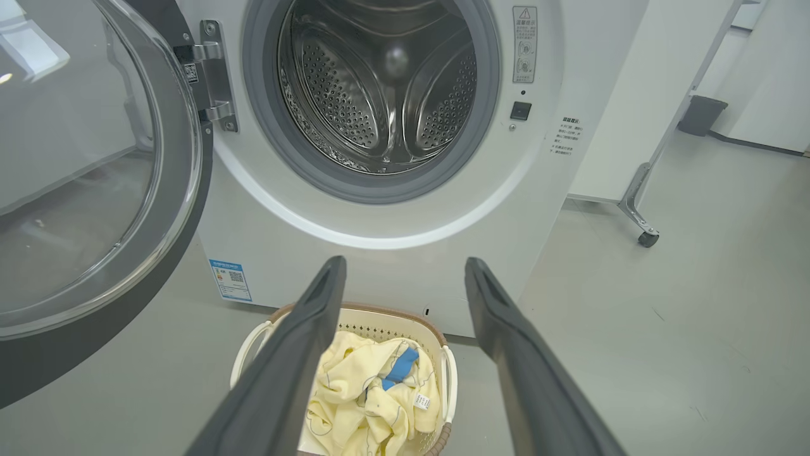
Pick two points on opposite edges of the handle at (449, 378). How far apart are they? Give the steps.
Actual size ≈ 9.5 cm
Edges: (449, 348), (449, 422)
Size in the image = 422 - 348 = 74 px
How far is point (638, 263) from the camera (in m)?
0.960
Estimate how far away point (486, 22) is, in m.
0.343
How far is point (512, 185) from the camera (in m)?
0.435
